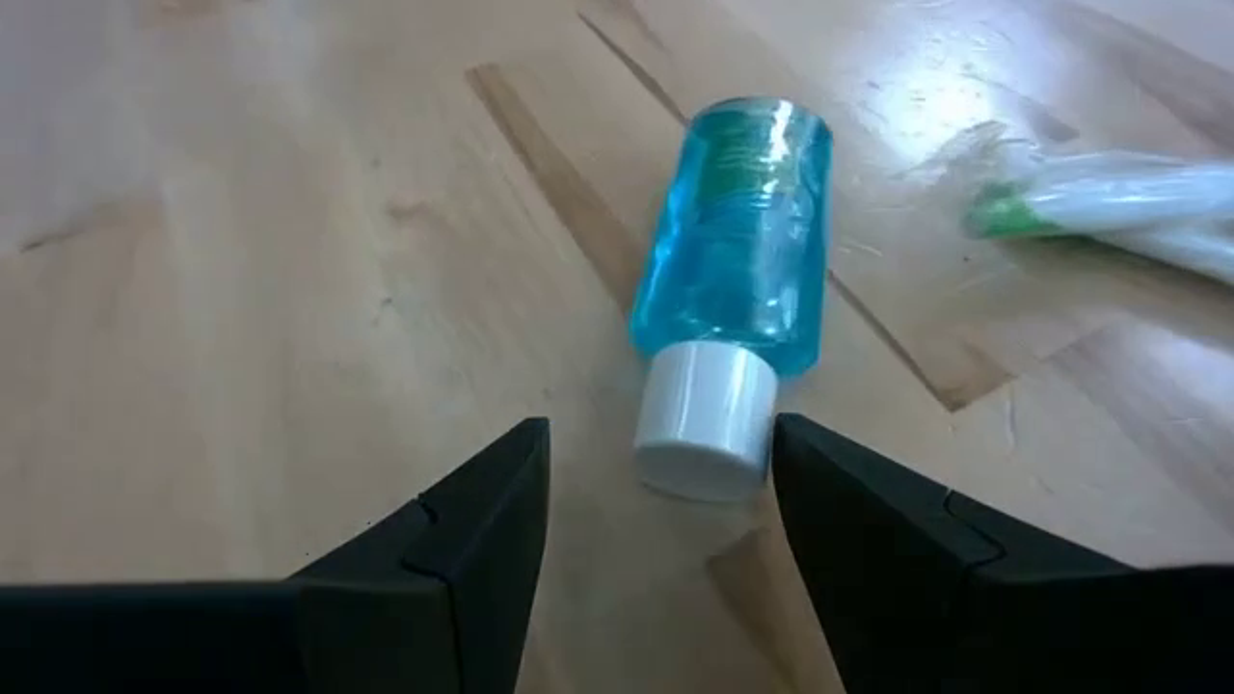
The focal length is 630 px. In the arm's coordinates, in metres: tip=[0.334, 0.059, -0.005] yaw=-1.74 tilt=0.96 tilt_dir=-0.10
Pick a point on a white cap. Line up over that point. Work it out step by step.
White cap: at (706, 421)
Spot straight below the gripper: (674, 451)
Gap right in the picture ≈ 0.005 m
Gap up in the picture ≈ -0.001 m
Picture right, in the arm's axes = (cos(yaw), sin(yaw)) = (cos(-1.74), sin(-1.74)) = (-0.168, -0.986)
Picture up, in the arm's axes = (-sin(yaw), cos(yaw)) = (0.986, -0.168)
Move = gap right · picture right + gap up · picture up = 0.005 · (-0.168, -0.986) + (-0.001) · (0.986, -0.168) = (-0.002, -0.005) m
Goal = tip + move = (0.334, 0.059) + (-0.002, -0.005) = (0.332, 0.054) m
Length of the move = √((-0.002)² + (-0.005)²) = 0.005 m
Lined up to begin with (within 0.02 m)? 0.005 < 0.02, so yes
